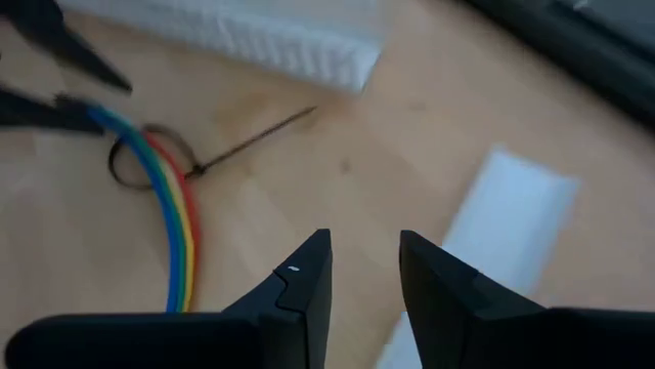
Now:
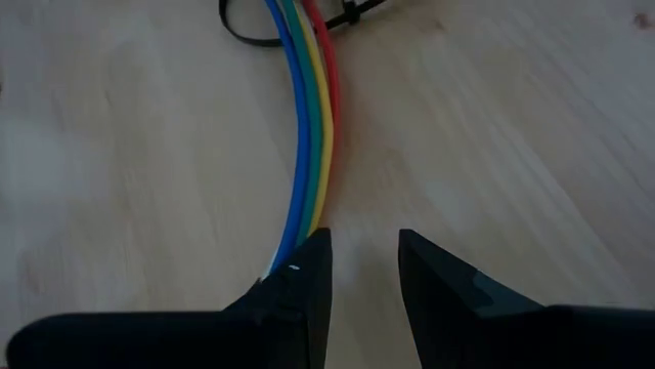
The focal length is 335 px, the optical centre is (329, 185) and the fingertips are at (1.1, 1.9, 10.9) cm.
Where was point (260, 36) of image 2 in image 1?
[138, 183]
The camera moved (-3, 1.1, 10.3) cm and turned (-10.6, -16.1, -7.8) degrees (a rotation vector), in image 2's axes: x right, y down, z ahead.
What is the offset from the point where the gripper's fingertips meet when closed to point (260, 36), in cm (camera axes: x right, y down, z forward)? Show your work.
Same point in image 1: (138, 183)
Lens distortion: small
With the camera's turn undone = (138, 183) rotated by (10.6, 16.1, 7.8) degrees = (251, 106)
Parallax in y = 106 − 36 = 70 px
Pixels from centre = 106 − 185 = -79 px
Depth = (focal length × move down − pixels from centre × move ahead) / parallax = (335 × 1.1 − (-79) × 10.3) / 70 = (368.5 − (-813.7)) / 70 = 1182.2 / 70 = 16.9 cm
Right of the camera = (x − centre x) × depth / focal length = (260 − 329) × 16.9 / 335 = -3.5 cm
Down from the camera = (y − centre y) × depth / focal length = (36 − 185) × 16.9 / 335 = -7.5 cm
From the fingertips = (right, down, depth) − fingertips = (-3.5, -7.5, 16.9) − (1.1, 1.9, 10.9) = (-4.6, -9.4, 6.0) cm
Is that point where the fingertips would close? no
